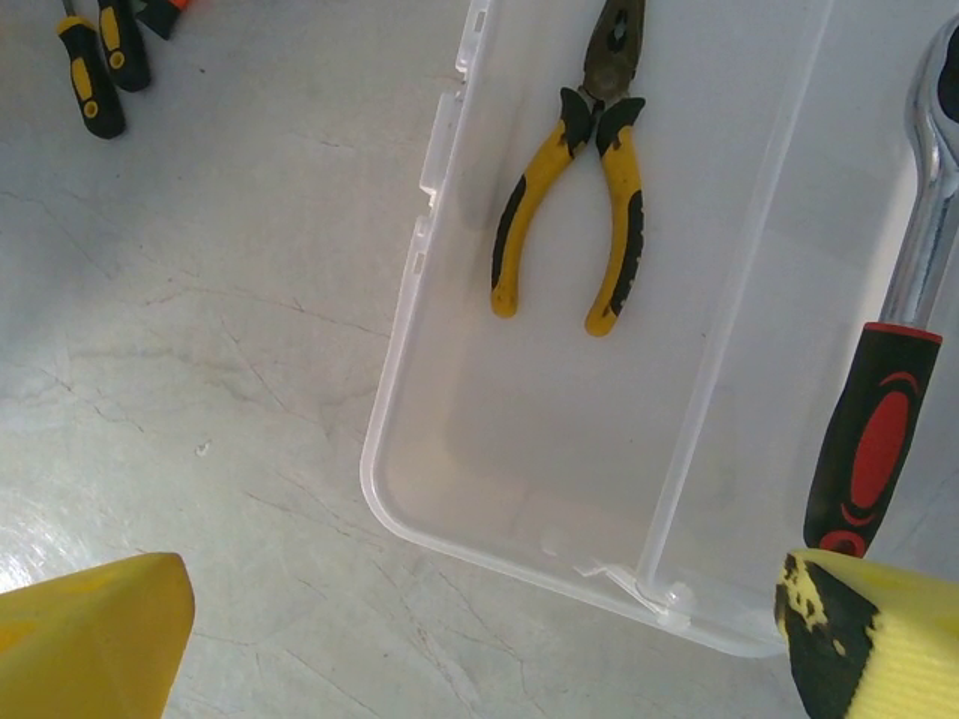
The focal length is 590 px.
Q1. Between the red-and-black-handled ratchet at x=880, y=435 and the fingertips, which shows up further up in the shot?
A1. the red-and-black-handled ratchet at x=880, y=435

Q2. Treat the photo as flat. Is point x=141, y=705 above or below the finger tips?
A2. below

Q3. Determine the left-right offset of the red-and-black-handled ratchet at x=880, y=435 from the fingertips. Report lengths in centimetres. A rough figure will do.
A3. 10 cm right

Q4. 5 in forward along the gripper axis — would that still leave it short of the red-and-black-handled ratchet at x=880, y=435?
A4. no

